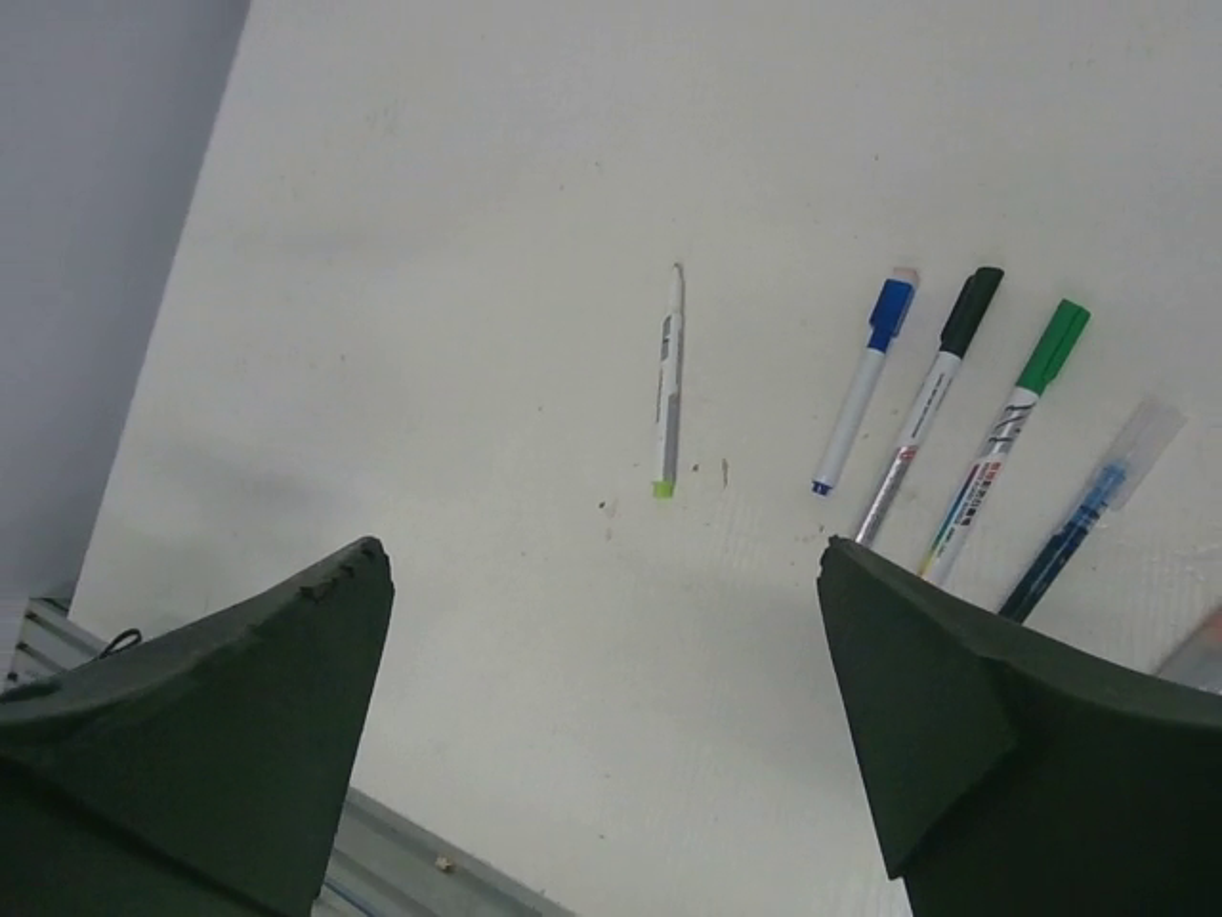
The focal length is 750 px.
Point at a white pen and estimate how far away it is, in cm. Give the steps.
Position in the image: (673, 325)
Edges: (663, 498), (674, 265)
Size in the image = √((674 − 663)² + (498 − 265)²) = 233 px
Actual size ≈ 13.1 cm
Depth = focal length × actual size / size in the image = 750 × 13.1 / 233 = 42.2 cm
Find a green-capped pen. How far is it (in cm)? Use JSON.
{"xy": [1062, 333], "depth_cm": 30.1}
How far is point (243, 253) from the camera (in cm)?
65.1
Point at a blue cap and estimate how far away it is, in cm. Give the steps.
Position in the image: (898, 295)
Edges: (875, 348), (906, 270)
Size in the image = √((906 − 875)² + (348 − 270)²) = 84 px
Actual size ≈ 4.1 cm
Depth = focal length × actual size / size in the image = 750 × 4.1 / 84 = 36.6 cm
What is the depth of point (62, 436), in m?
0.725
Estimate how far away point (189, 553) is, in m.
0.603
